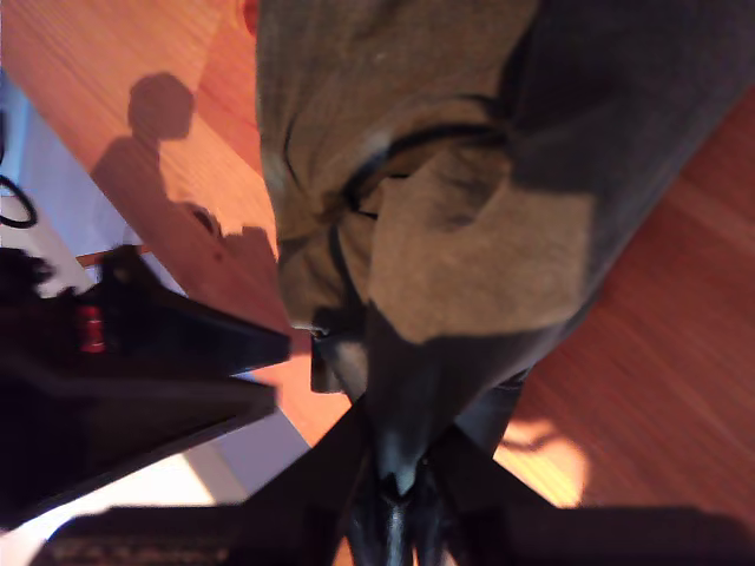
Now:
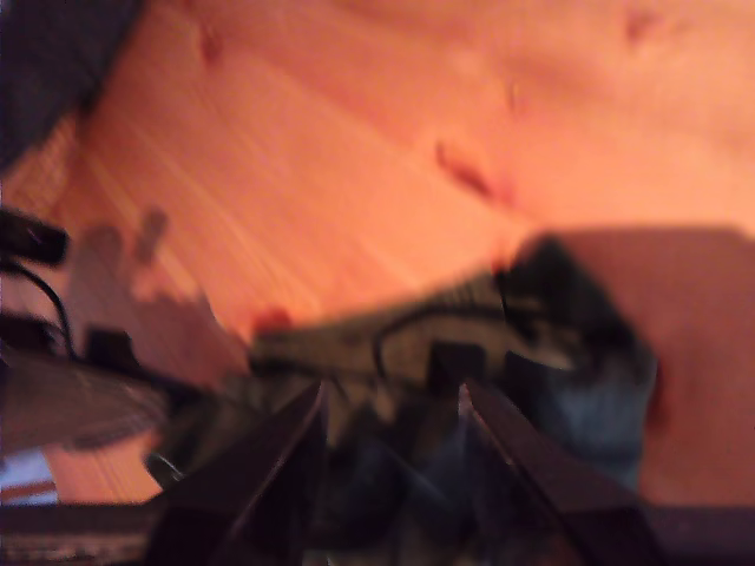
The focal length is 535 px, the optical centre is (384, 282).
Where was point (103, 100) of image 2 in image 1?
out of view
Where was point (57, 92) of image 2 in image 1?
out of view
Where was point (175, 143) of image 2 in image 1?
out of view
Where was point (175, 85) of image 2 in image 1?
out of view
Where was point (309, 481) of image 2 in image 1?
on the gripper
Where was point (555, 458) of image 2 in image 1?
on the gripper
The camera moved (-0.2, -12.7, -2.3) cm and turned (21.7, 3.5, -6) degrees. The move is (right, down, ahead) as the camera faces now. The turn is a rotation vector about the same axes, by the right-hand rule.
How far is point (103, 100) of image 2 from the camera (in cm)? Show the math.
In image 1: out of view, so can't triangulate
Estimated depth ≈ 47.0 cm
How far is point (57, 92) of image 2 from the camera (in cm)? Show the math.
In image 1: out of view, so can't triangulate
Estimated depth ≈ 45.7 cm
